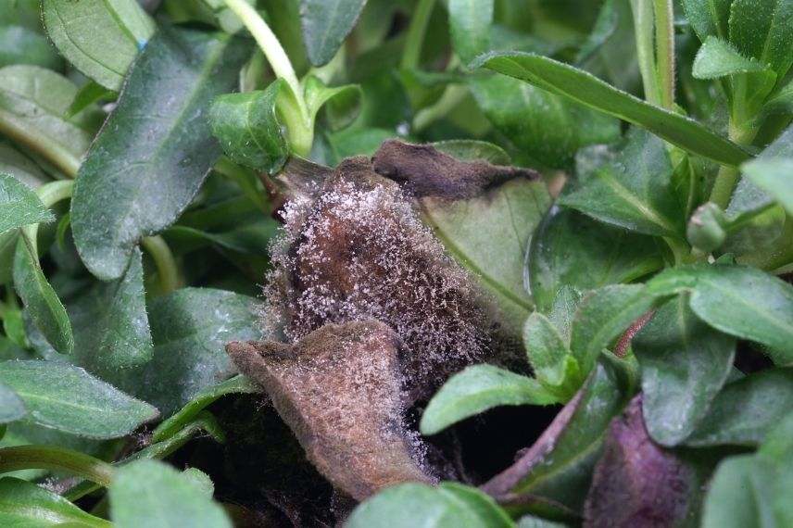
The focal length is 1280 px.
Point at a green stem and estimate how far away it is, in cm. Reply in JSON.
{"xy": [728, 171], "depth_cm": 14.3}
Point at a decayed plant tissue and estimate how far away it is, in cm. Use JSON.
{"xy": [370, 311], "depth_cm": 13.9}
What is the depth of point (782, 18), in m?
0.14
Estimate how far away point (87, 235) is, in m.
0.15
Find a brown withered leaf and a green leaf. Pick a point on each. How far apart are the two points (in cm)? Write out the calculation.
Brown withered leaf: pixel (375, 274), depth: about 14.0 cm
Green leaf: pixel (614, 104), depth: about 13.8 cm
Difference across the image: about 3.2 cm
Depth difference = 14.0 - 13.8 = 0.2 cm
Total distance = sqrt(difference across the image^2 + depth difference^2) = sqrt(3.2^2 + 0.2^2) = 3.2 cm
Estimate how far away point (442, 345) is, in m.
0.14
